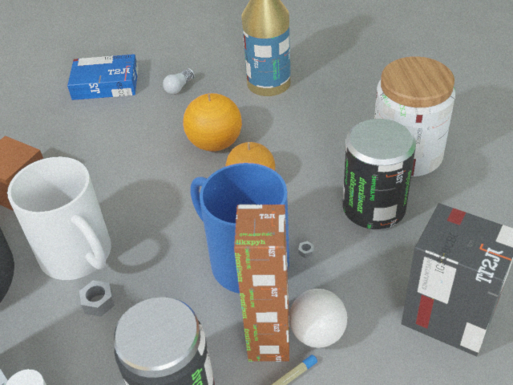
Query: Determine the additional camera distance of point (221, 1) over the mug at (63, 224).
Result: 462 millimetres farther.
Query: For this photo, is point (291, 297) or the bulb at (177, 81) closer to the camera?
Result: Point (291, 297) is nearer.
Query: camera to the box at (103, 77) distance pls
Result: The depth is 963 millimetres.
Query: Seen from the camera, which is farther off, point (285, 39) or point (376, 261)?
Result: The farther one is point (285, 39).
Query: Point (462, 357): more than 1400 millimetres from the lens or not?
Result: no
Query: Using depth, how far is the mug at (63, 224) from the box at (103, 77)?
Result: Estimated: 343 millimetres.
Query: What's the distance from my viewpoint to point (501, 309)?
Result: About 687 millimetres from the camera.
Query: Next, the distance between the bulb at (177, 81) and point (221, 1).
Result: My estimate is 262 millimetres.
